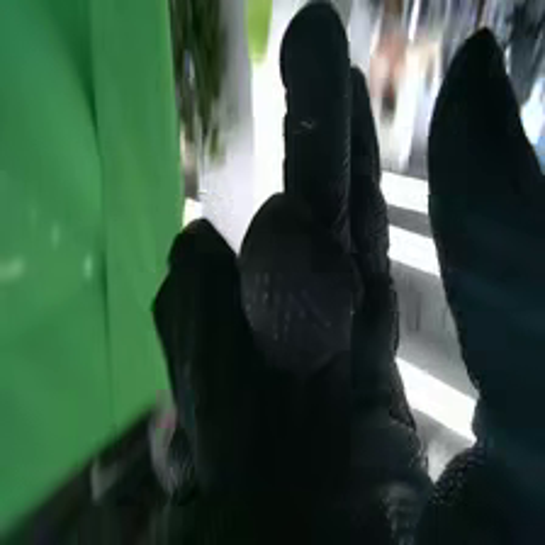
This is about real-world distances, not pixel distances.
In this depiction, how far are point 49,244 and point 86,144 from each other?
244 millimetres

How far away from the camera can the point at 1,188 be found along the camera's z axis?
0.852 meters

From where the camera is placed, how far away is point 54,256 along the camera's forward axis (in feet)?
3.309

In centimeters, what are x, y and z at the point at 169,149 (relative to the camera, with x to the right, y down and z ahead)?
(-50.2, -32.2, 129.6)

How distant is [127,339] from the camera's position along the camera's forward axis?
130.2cm

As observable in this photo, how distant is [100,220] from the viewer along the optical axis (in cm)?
113.1

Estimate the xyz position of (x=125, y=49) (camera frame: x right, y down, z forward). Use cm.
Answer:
(-59.7, -49.5, 108.6)

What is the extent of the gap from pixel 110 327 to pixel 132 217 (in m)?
0.293

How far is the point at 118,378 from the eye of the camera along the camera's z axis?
50.65 inches

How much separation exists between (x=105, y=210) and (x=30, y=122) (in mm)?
295

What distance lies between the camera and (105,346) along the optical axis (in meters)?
1.219

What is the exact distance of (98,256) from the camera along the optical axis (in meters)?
1.147

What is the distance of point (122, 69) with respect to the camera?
3.591 feet

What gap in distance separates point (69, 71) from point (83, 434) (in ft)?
2.716

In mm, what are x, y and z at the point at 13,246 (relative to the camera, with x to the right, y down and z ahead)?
(-864, -44, 900)

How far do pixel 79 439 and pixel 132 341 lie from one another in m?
0.304

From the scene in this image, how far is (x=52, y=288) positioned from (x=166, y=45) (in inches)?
28.12

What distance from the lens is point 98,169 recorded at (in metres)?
1.095
